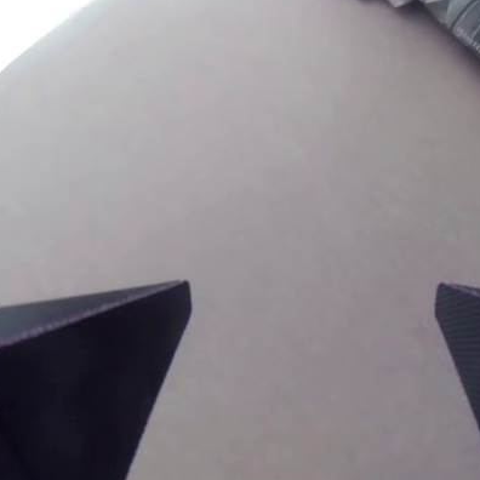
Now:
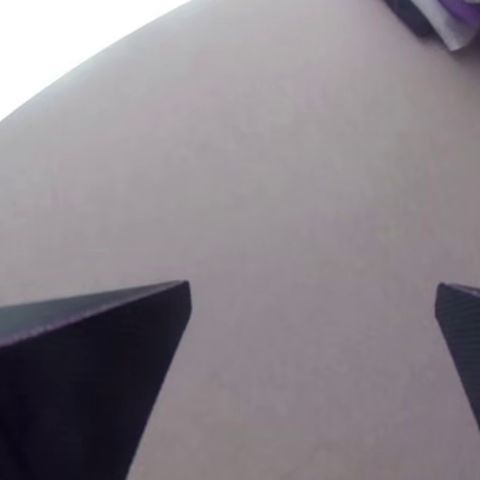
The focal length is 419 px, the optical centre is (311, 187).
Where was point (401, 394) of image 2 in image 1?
[351, 380]
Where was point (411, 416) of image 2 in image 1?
[364, 402]
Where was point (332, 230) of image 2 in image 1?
[264, 211]
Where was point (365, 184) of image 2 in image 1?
[299, 159]
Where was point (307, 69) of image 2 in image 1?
[234, 42]
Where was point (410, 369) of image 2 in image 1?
[359, 353]
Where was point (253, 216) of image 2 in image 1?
[180, 203]
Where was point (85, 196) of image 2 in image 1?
[16, 200]
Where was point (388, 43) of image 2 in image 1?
[324, 5]
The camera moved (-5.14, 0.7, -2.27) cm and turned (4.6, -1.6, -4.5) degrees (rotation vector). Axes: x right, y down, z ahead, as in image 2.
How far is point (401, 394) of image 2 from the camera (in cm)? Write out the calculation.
Same point in image 1: (351, 380)
Lens distortion: too large to triangulate
Depth ~ 33.4 cm
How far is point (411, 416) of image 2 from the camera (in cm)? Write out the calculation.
Same point in image 1: (364, 402)
Lens distortion: too large to triangulate
Depth ~ 32.8 cm
